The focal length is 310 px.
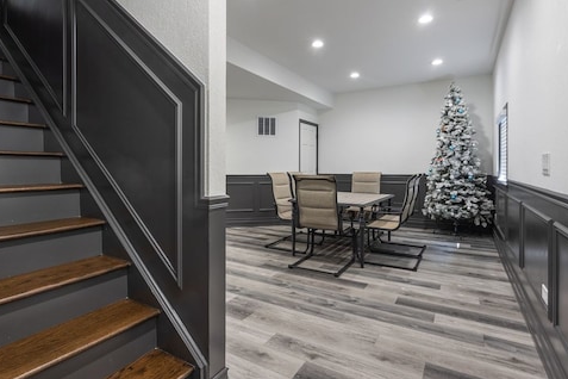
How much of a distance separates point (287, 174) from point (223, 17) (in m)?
3.21

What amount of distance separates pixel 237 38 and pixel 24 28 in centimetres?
251

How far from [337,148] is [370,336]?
5611 mm

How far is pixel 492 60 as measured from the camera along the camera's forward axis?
499 cm

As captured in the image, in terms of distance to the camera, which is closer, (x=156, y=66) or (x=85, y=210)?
(x=156, y=66)

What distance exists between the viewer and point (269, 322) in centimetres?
227

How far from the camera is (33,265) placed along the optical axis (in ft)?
4.67

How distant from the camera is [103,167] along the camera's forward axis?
69.7 inches

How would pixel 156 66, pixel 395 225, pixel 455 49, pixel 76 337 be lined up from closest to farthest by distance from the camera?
pixel 76 337 < pixel 156 66 < pixel 395 225 < pixel 455 49

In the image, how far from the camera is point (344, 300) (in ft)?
8.63

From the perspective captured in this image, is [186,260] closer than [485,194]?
Yes

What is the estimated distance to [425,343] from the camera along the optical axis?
202 cm

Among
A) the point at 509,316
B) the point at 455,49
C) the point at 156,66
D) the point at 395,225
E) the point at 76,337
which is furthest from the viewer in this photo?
the point at 455,49

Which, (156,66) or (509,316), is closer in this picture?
(156,66)

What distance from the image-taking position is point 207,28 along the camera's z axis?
1359 mm

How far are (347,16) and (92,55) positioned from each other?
284cm

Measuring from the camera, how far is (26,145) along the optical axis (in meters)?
1.92

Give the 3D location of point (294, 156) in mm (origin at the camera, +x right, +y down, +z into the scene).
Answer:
(221, -722, 6692)

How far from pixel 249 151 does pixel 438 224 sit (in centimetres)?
391

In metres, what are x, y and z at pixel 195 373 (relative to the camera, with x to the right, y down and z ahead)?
(-0.40, 0.82, 1.41)

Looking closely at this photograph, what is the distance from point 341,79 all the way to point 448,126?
7.08 ft

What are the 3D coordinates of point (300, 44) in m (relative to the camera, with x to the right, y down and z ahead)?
(0.23, -2.09, 4.38)

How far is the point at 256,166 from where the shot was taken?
6.47 meters
